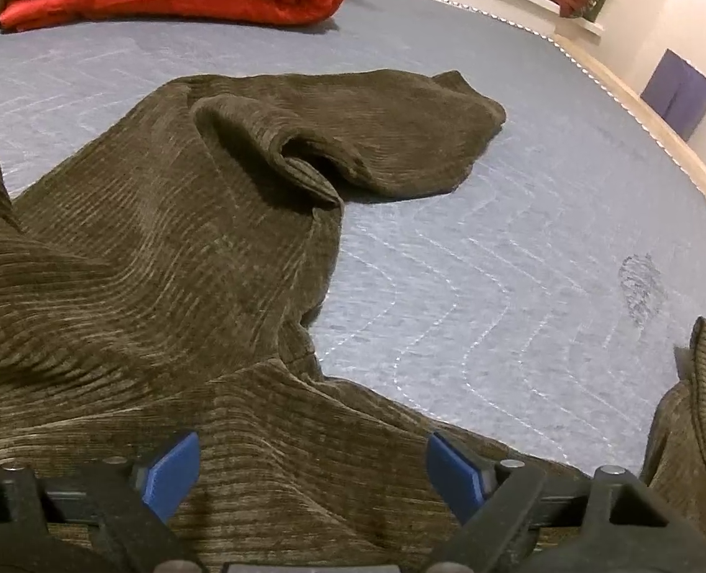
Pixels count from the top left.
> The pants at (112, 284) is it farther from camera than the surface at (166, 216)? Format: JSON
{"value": false}
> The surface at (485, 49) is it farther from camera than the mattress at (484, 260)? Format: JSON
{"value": true}
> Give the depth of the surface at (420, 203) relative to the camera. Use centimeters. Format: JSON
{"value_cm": 43.9}
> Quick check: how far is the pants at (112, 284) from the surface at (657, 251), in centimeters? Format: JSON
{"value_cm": 65.5}
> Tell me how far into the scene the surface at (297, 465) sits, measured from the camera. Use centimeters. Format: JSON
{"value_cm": 22.7}
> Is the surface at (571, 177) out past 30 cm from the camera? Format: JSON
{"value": true}
